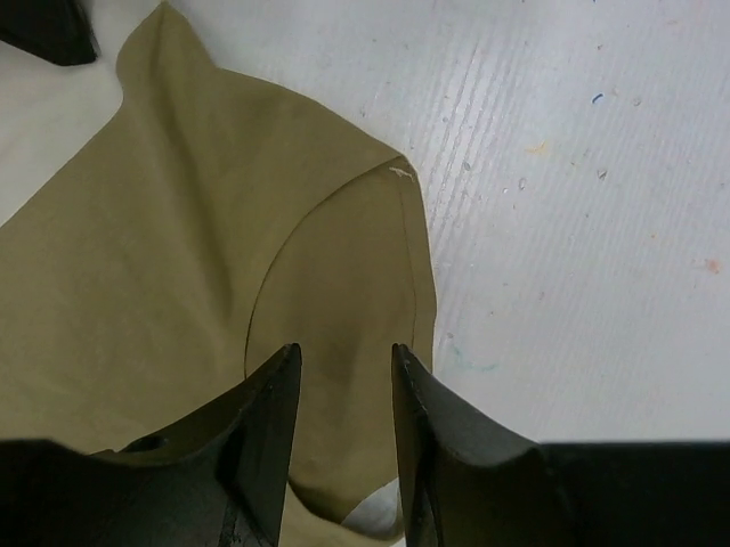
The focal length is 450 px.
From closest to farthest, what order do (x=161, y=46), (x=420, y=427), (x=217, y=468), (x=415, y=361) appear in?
(x=217, y=468)
(x=420, y=427)
(x=415, y=361)
(x=161, y=46)

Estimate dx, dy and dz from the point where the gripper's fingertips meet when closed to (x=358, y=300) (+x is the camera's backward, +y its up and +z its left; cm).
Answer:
(-3.8, 1.5, -0.2)

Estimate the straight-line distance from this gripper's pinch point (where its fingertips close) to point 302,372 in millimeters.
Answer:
49

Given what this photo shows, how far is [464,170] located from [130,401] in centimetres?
16.7

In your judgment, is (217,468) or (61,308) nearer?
(217,468)

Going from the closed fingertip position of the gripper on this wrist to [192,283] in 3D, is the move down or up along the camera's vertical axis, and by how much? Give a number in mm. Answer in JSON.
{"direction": "up", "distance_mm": 22}

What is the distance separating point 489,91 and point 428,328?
0.100 m

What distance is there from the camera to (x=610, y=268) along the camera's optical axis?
19.7cm

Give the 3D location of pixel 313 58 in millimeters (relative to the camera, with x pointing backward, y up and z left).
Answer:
(-168, 83, 23)

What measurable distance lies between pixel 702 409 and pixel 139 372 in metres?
0.260

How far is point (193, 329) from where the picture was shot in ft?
0.587

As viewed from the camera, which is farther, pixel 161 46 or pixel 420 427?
pixel 161 46

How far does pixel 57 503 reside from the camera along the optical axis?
0.034 metres

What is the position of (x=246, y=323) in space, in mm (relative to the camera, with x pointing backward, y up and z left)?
(-182, -19, 51)

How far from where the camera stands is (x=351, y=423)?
0.642 ft

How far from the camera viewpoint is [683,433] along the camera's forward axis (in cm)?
21.7

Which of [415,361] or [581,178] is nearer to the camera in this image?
[415,361]

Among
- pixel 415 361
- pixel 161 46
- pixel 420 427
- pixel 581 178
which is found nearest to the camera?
pixel 420 427

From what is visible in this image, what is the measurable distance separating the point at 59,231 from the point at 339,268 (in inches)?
4.22

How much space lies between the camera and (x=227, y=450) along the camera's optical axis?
68 mm

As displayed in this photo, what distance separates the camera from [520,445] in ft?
0.231

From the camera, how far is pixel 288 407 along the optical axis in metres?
0.118

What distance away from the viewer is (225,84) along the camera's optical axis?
0.162 m

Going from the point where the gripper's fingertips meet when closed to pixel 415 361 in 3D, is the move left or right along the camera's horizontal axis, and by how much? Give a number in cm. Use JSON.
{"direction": "right", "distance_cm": 2.0}

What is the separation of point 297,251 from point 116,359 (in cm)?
8.5

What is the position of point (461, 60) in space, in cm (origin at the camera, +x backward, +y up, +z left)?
(-17.4, 8.5, -3.5)

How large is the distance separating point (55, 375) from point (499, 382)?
0.612 feet
